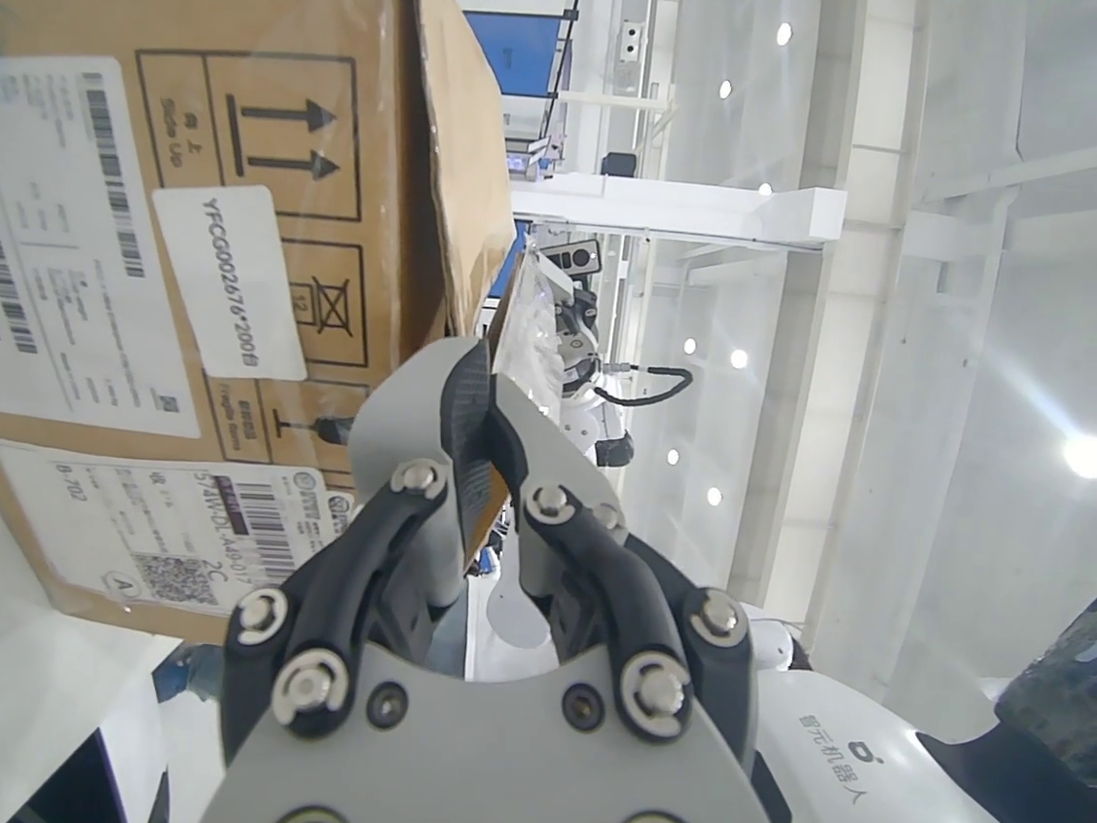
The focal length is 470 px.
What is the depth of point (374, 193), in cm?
10.3
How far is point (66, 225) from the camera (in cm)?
10.9
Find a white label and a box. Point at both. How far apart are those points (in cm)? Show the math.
White label: pixel (221, 237), depth: about 10.9 cm
Box: pixel (173, 190), depth: about 10.4 cm
Gap across the image: about 1.3 cm
Depth gap = 10.9 - 10.4 = 0.5 cm
Total distance = sqrt(gap across the image^2 + depth gap^2) = sqrt(1.3^2 + 0.5^2) = 1.4 cm
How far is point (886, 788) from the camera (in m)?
0.30
